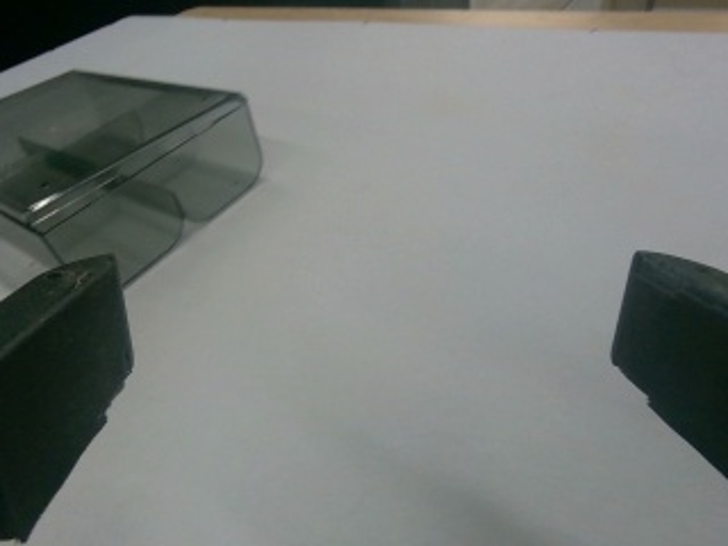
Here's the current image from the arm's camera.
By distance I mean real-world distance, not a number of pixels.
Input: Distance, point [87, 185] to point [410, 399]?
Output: That's roughly 6.3in.
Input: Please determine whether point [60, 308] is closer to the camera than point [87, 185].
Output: Yes
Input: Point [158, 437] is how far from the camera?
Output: 6.5in or so.
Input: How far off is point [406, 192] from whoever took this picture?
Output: 9.9in from the camera.
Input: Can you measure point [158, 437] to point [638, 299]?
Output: Around 6.0in.
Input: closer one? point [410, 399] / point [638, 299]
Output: Point [638, 299] is nearer.
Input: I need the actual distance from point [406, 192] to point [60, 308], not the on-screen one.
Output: 7.9in
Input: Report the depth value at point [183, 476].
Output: Looks like 6.0in.
